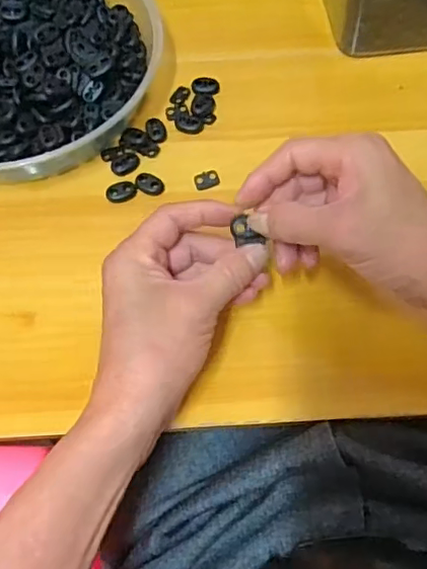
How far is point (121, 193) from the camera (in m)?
0.413
